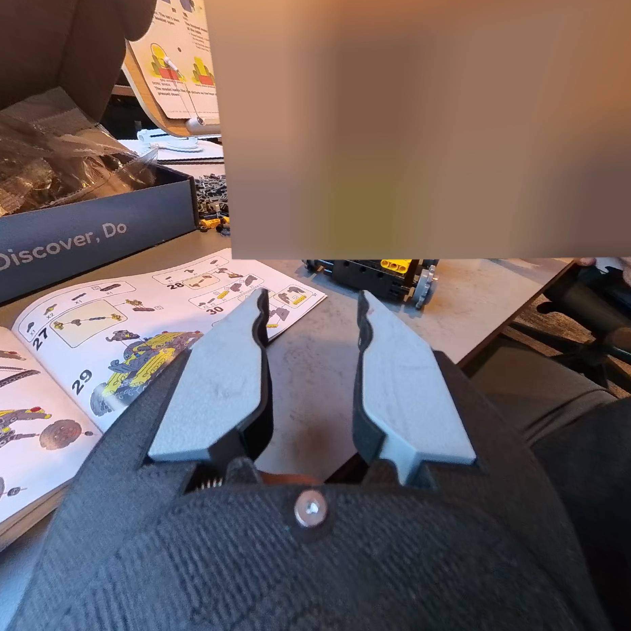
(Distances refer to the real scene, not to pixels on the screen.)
From the spot at (x=37, y=502) to the spot at (x=458, y=423) it is 15 cm.
The distance from the camera to the spot at (x=79, y=17) comes out to 24 cm.
A string stretched from the spot at (x=79, y=17) to the spot at (x=170, y=394) would measure 36 cm.
Looking at the spot at (x=149, y=333) and the spot at (x=458, y=423), the camera sits closer to the spot at (x=458, y=423).
From the lens, the spot at (x=122, y=110) is about 144 cm away.
